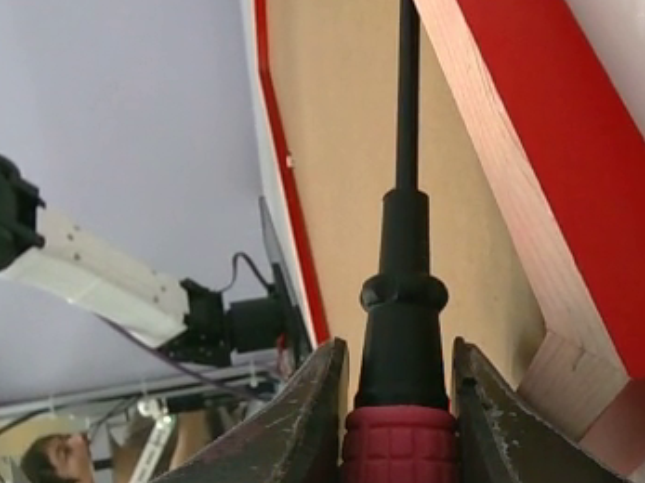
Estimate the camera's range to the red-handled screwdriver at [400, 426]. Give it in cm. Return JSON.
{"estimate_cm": 11.1}
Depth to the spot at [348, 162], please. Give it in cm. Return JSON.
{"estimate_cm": 32.1}
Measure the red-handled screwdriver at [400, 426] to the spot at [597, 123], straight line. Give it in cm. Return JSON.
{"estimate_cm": 5.5}
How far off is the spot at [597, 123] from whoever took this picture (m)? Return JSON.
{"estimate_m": 0.105}
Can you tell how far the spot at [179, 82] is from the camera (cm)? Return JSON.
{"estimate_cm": 106.3}
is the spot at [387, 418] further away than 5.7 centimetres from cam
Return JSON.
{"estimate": true}
